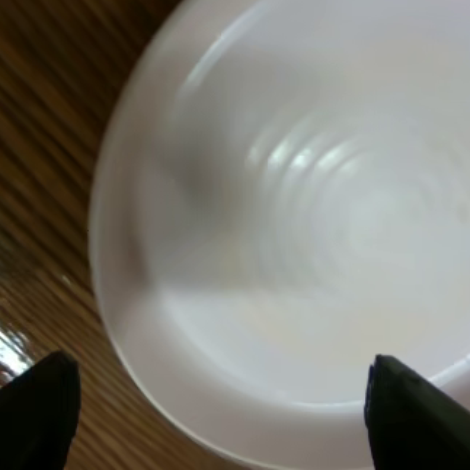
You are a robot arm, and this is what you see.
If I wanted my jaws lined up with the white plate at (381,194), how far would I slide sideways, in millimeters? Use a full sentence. I need to move sideways to line up with the white plate at (381,194), and the move is 55 millimeters right.
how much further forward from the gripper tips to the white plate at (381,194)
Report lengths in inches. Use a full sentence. The fingertips would draw even with the white plate at (381,194) after a forward move of 3.0 inches.
